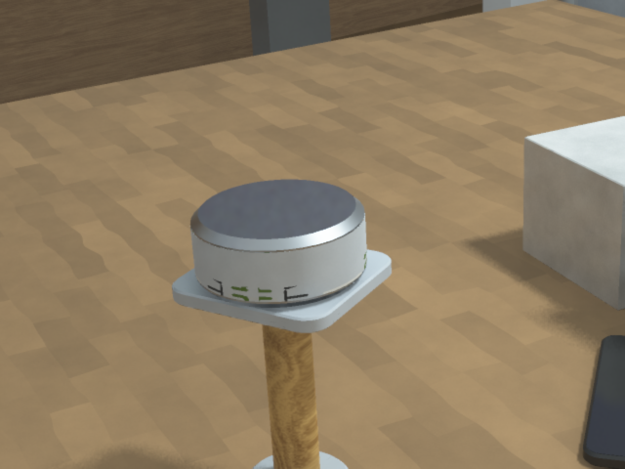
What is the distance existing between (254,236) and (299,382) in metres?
0.097

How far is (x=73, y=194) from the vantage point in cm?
109.3

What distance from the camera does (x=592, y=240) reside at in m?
0.837

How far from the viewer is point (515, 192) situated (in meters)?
1.037

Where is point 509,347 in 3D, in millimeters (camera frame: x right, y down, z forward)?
(128, 73, 790)

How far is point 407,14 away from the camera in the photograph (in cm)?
445.7

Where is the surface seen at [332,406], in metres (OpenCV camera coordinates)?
(0.012, 0.104, 0.734)

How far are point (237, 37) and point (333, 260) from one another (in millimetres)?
3559

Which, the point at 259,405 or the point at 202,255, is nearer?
the point at 202,255

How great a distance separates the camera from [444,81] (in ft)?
4.446

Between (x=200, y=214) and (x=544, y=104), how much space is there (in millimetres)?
743

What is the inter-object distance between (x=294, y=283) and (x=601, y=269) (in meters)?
0.343

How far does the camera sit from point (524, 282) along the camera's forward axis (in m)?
0.876

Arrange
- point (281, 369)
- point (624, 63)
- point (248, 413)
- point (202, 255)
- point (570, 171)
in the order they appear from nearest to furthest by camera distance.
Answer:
1. point (202, 255)
2. point (281, 369)
3. point (248, 413)
4. point (570, 171)
5. point (624, 63)

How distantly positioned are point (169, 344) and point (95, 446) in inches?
4.91

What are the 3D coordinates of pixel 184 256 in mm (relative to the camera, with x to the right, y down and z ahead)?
(-101, 17, 953)

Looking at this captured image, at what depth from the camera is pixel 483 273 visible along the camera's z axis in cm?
89.5

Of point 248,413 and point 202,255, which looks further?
point 248,413

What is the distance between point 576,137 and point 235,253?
1.323ft

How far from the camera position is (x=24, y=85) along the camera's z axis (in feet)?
11.990

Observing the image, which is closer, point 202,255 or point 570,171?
point 202,255

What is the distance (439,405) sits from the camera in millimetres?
728

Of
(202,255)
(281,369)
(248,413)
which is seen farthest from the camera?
(248,413)
